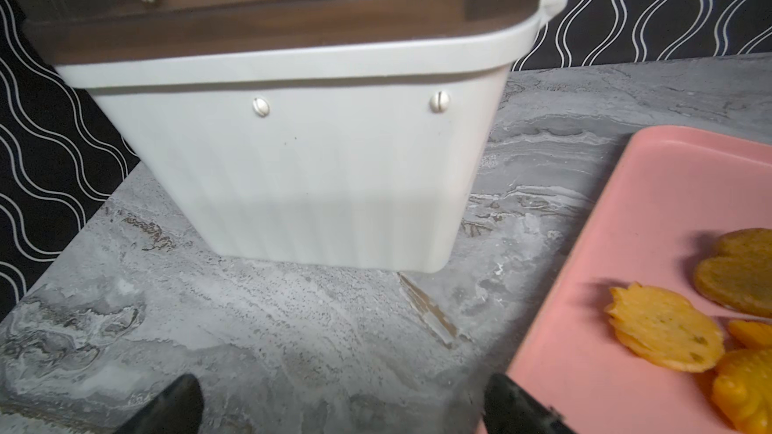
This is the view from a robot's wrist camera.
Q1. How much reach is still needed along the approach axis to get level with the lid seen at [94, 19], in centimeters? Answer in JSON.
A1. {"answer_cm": 5.6}

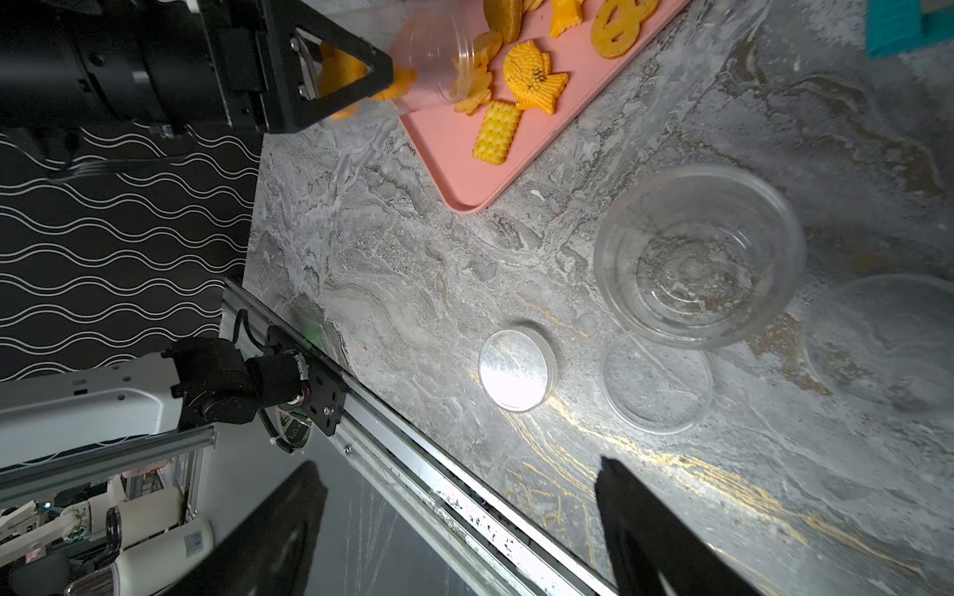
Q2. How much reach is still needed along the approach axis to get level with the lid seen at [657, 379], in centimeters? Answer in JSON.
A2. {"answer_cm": 11.5}

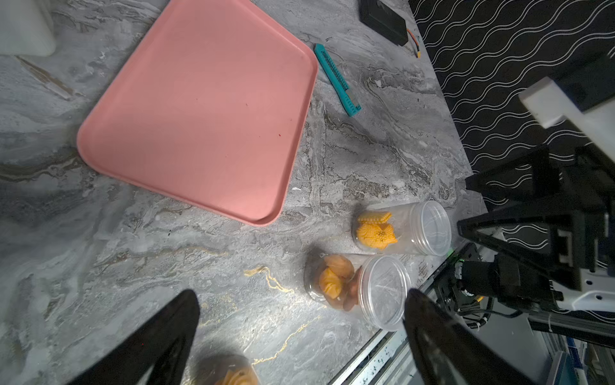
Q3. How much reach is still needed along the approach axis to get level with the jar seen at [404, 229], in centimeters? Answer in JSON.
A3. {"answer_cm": 17.7}

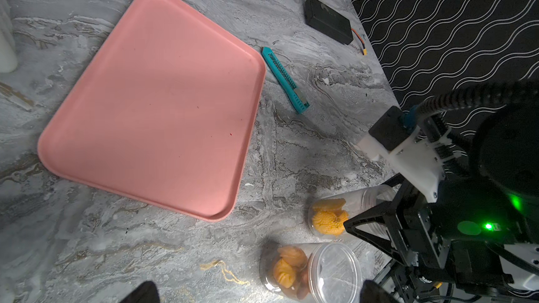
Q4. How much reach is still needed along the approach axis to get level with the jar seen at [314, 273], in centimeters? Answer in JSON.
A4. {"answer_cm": 8.3}

